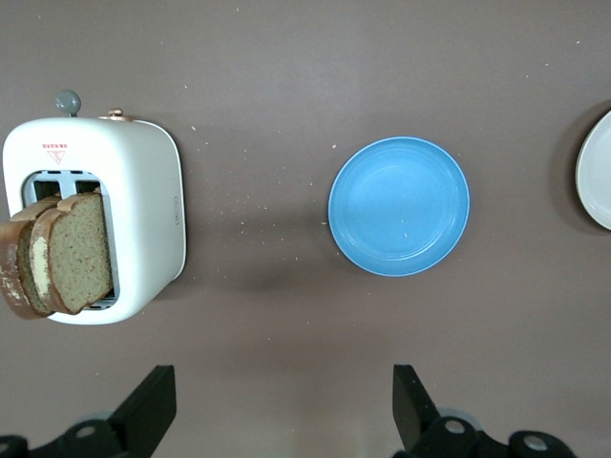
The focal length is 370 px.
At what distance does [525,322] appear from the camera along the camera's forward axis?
0.590m

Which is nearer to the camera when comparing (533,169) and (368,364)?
(533,169)

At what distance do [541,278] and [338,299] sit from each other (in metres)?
0.319

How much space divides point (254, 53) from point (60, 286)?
1.184 feet

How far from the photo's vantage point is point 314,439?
63.9 centimetres

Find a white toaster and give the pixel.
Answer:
(144, 210)

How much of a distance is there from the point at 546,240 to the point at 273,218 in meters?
0.414

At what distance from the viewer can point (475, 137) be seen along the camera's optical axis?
0.519m

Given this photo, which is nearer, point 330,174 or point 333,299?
point 330,174

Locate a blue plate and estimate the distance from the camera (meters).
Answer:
[398, 205], 0.535 meters

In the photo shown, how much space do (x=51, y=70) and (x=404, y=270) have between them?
56.0cm

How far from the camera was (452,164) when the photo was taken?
50.7 cm

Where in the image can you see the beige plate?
[598,172]

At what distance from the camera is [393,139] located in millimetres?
495

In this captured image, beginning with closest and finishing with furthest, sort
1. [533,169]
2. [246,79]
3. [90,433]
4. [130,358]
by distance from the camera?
[90,433] < [246,79] < [533,169] < [130,358]

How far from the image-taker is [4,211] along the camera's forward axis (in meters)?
0.534

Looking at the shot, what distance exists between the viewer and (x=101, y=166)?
36.5 centimetres

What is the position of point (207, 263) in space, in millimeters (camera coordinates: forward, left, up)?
(559, 152, -46)

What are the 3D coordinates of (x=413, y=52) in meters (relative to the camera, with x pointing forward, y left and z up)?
(0.492, -0.141, 0.241)

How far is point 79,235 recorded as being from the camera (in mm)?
353
